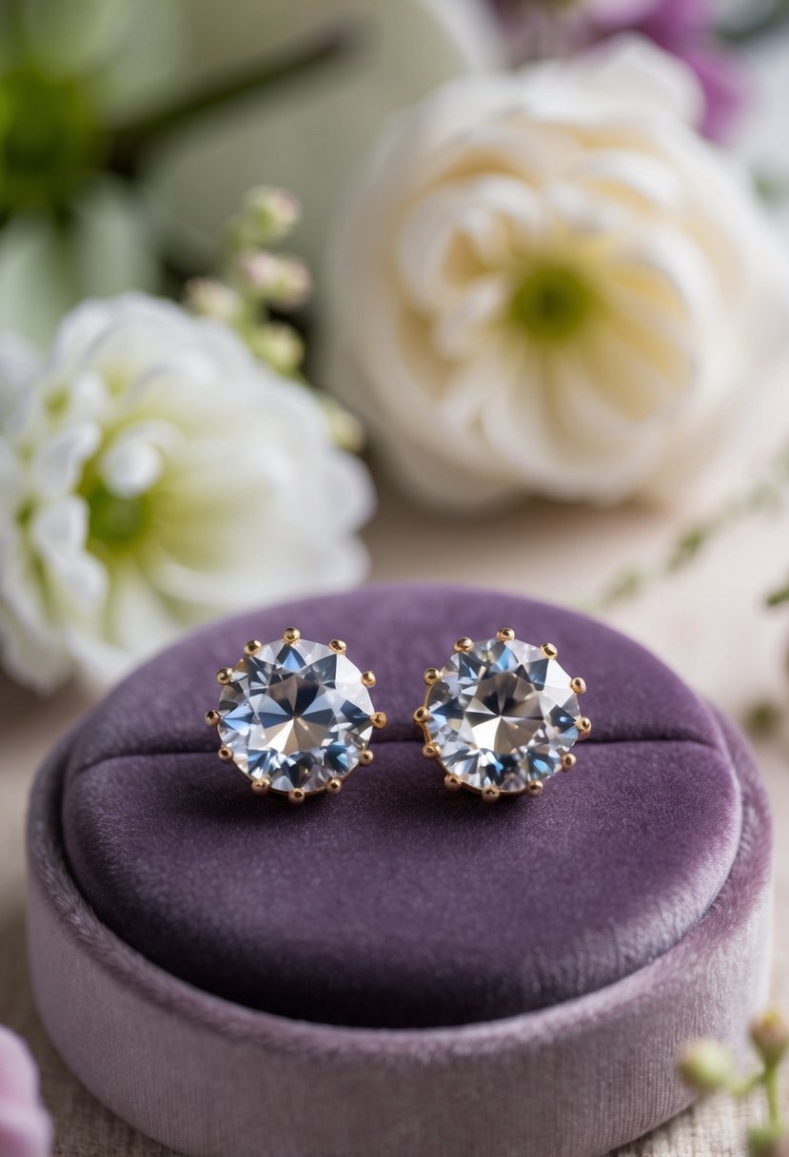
What width must the gripper clear to close on the stud earring at 295,715? Use cm. -> 1.2
please estimate depth for the purple velvet cushion
Use cm. -> 13.7
From the small flower bud at 275,279, how far is the purple velvet cushion at 396,832? Use cm. -> 5.8
